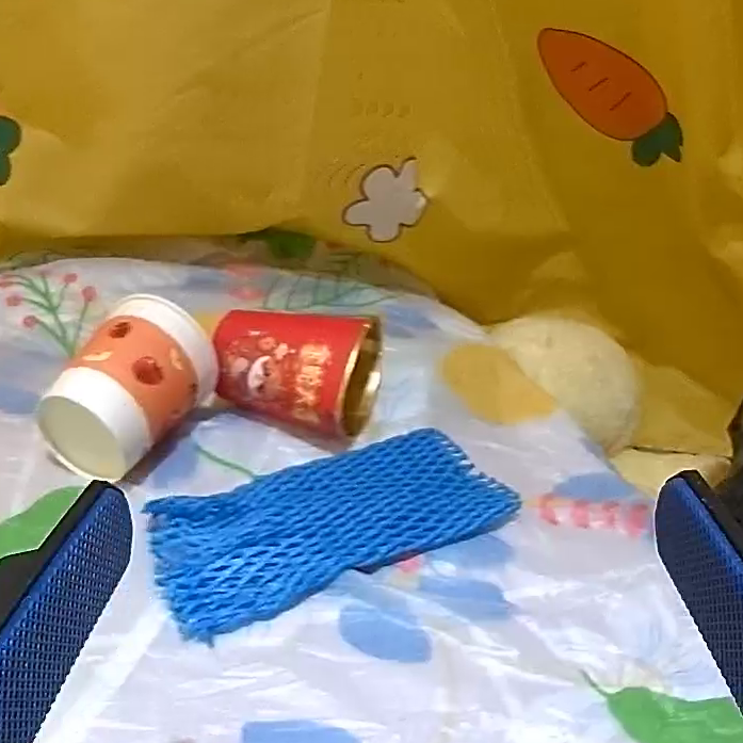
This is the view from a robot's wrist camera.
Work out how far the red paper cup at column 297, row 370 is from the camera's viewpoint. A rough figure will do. I'd estimate 33 cm.
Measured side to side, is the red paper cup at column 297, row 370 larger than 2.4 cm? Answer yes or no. Yes.
